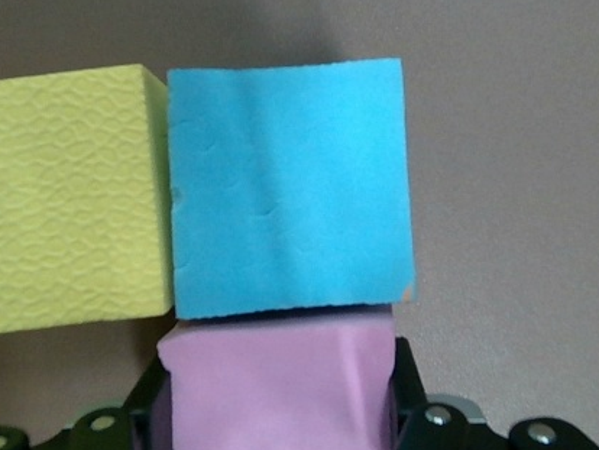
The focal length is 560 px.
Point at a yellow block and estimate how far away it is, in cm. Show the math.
Location: (32, 178)
Edges: (21, 78), (46, 326)
Span in the image = sqrt((46 - 21)^2 + (326 - 78)^2) = 249 px
Physical span: about 5.7 cm
Depth = focal length * physical span / span in the image = 560 * 5.7 / 249 = 12.8 cm
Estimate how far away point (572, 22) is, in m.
0.20
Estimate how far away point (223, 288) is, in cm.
13.4
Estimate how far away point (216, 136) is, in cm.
13.7
